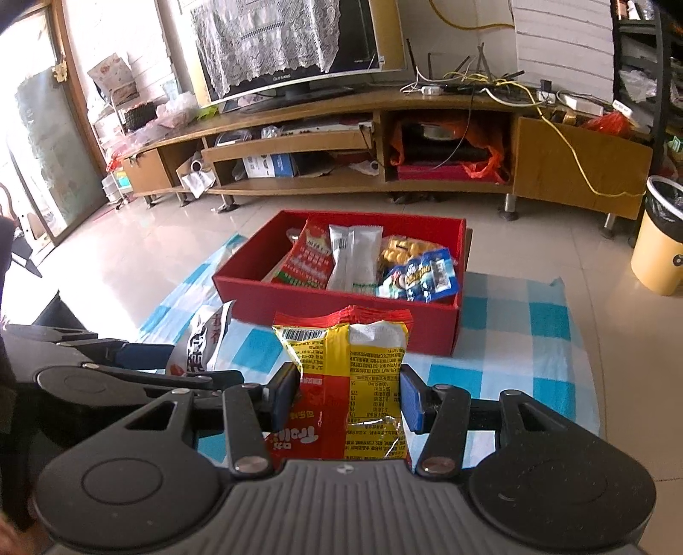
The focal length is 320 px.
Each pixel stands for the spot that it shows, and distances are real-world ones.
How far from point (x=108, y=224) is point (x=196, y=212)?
roughly 0.94 metres
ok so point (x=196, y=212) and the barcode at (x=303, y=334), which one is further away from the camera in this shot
point (x=196, y=212)
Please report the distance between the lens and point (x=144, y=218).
roughly 1.53 metres
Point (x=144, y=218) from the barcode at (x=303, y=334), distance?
roughly 1.85 metres
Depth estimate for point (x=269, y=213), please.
roughly 1.19 metres
